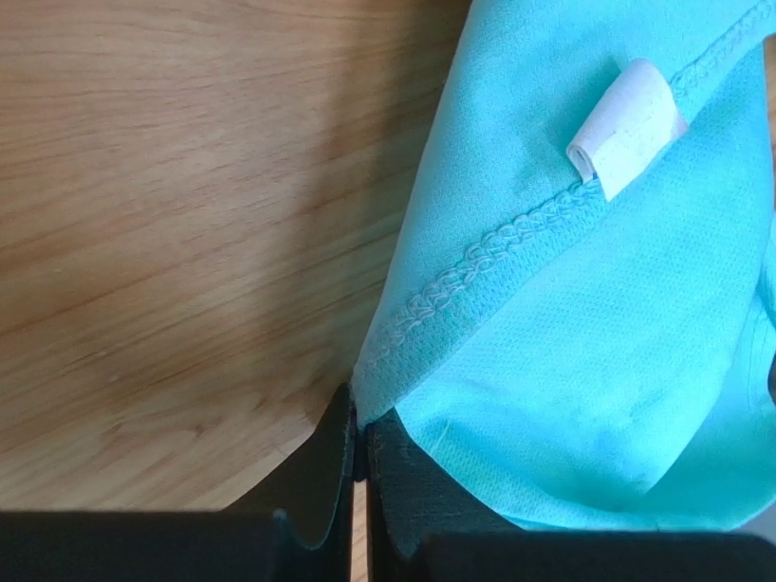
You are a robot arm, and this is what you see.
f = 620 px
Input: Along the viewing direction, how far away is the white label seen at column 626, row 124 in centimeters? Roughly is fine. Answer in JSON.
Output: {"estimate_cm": 12}
